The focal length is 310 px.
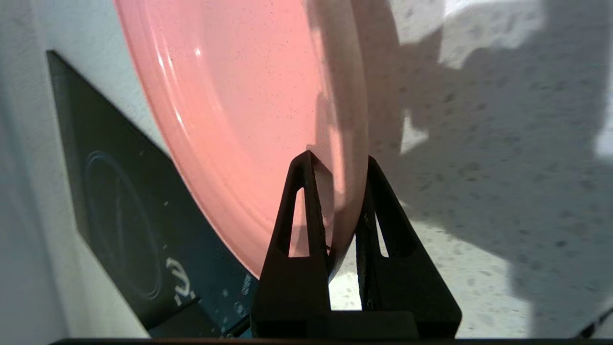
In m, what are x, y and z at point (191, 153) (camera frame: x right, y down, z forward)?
(-0.082, -0.017, 0.223)

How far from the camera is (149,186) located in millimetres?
334

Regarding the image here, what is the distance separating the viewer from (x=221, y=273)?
0.288 meters

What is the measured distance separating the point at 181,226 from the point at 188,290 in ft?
0.272

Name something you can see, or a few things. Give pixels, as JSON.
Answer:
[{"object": "black panel", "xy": [120, 215]}, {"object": "pink plate", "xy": [240, 110]}, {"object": "speckled counter", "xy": [478, 230]}]

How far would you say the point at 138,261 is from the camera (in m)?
0.419

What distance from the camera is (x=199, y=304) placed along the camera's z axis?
33.6cm

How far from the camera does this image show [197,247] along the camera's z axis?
0.305 metres

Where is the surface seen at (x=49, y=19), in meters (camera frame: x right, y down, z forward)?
(-0.296, -0.181, 0.358)

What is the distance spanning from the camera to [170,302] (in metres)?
0.385

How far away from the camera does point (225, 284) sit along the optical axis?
0.289 m

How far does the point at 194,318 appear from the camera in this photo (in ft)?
1.150
